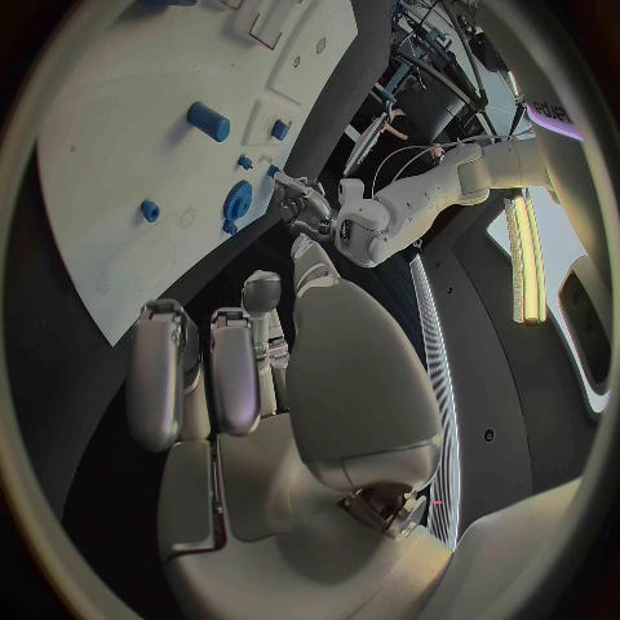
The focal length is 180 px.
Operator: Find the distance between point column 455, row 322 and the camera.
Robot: about 171.4 centimeters
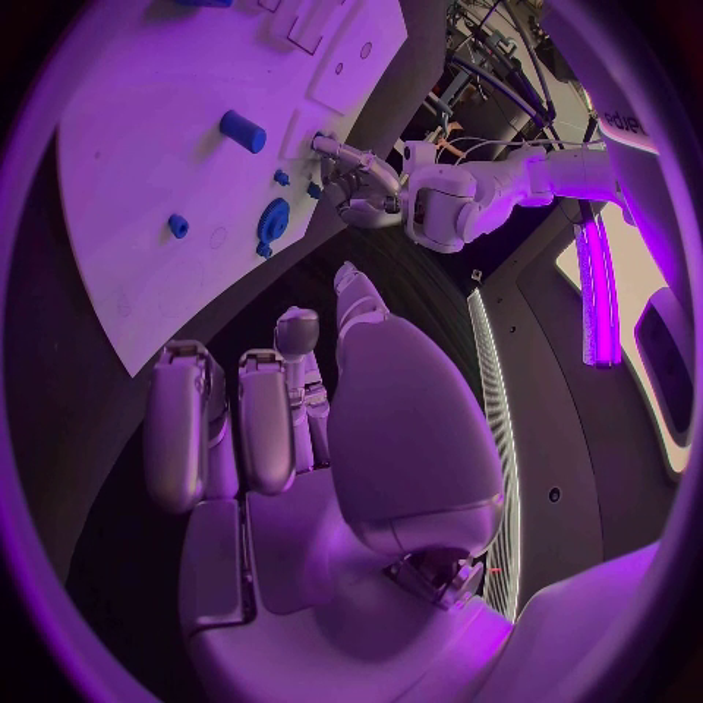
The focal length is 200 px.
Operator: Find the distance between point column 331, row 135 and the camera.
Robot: about 22.9 centimeters
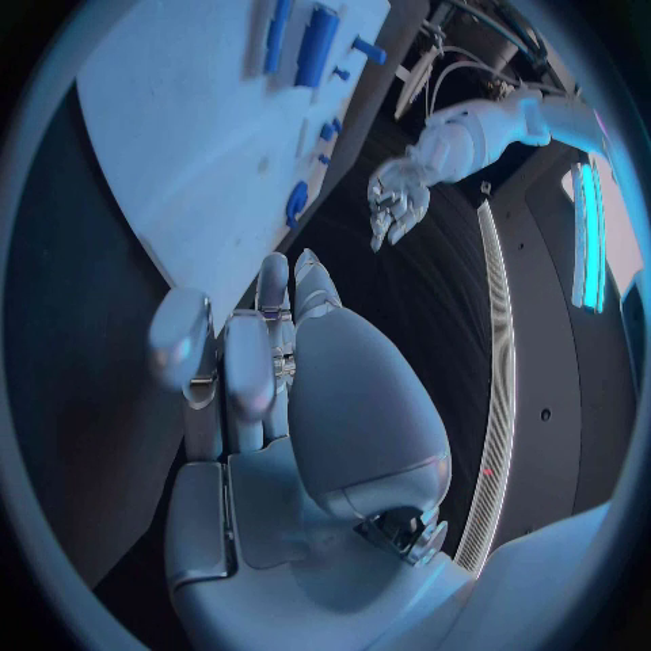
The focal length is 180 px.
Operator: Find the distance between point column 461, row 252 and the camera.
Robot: about 149.4 centimeters
